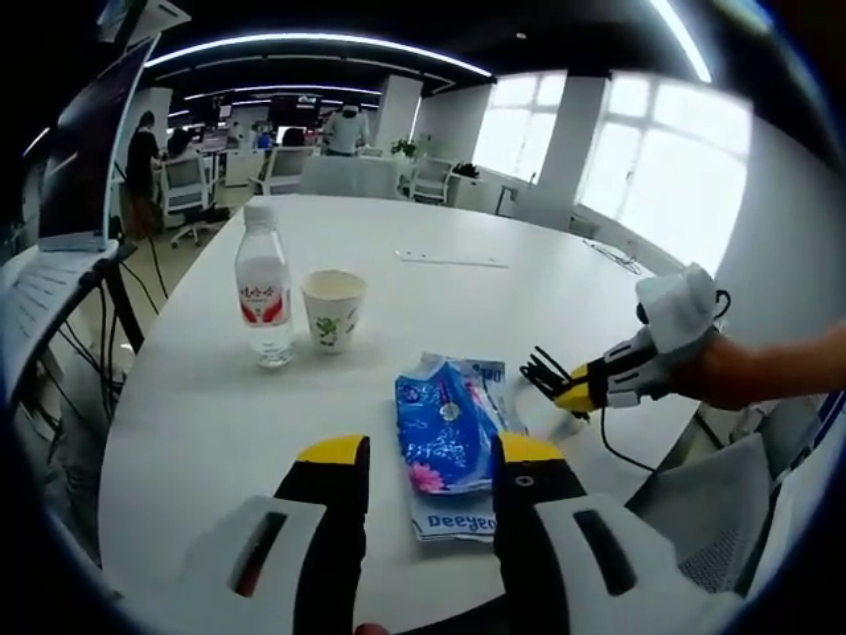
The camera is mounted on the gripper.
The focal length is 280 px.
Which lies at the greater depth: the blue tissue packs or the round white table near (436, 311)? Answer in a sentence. The round white table, it's more distant.
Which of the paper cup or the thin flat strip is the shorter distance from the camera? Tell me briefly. Closer: the paper cup
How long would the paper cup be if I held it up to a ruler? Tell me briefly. Roughly 97 millimeters at its longest.
